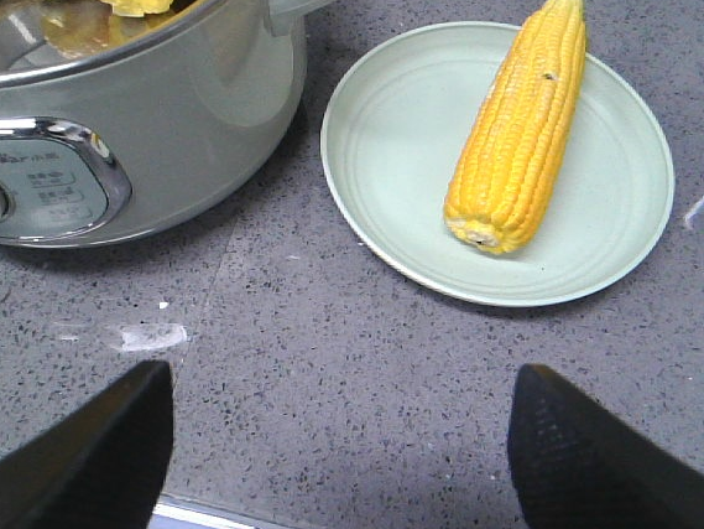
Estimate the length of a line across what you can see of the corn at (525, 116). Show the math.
True span ~ 4.8 cm
Edge pixels: (484, 101), (567, 133)
Apparent span = sqrt((567 - 484)**2 + (133 - 101)**2) = 89 px
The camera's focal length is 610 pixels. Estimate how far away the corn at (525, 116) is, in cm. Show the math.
Depth = focal length * true span / apparent span = 610 * 4.8 / 89 = 32.9 cm
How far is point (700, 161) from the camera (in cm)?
38.2
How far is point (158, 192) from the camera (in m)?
0.28
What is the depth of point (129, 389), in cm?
10.1
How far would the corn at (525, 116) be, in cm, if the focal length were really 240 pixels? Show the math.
Depth = focal length * true span / apparent span = 240 * 4.8 / 89 = 12.9 cm
